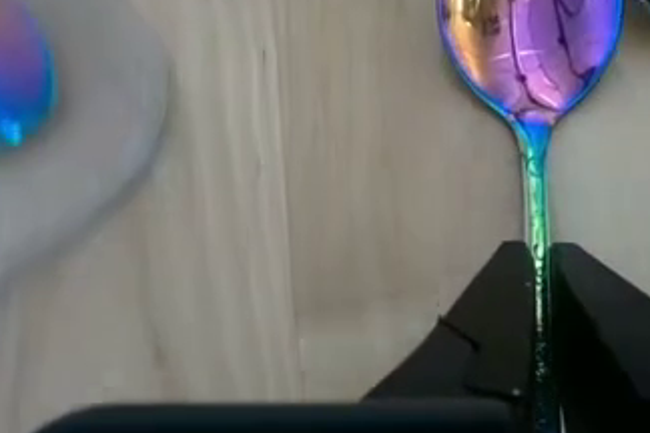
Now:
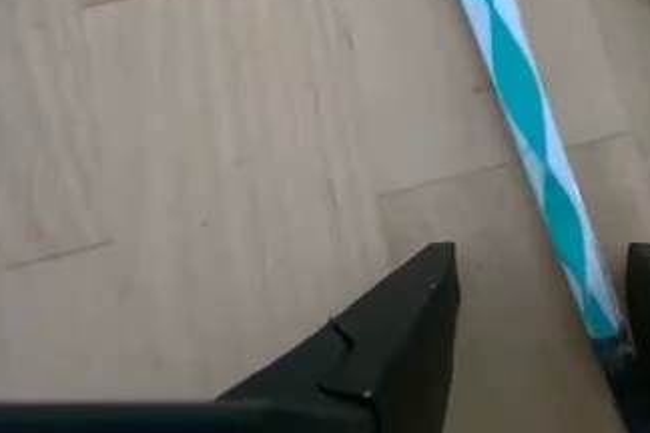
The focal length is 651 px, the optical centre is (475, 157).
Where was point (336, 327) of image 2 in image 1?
on the gripper
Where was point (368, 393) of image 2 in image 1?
on the gripper
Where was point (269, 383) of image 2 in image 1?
on the gripper
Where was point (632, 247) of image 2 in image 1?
on the gripper
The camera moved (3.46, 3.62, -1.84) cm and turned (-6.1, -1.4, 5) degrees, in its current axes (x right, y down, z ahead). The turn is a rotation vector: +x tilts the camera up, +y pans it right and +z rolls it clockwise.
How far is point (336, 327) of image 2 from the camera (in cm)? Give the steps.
Same point in image 1: it moves with the camera, so can't triangulate
Estimated depth ≈ 7.4 cm
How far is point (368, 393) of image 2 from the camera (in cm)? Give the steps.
Same point in image 1: it moves with the camera, so can't triangulate
Estimated depth ≈ 5.9 cm
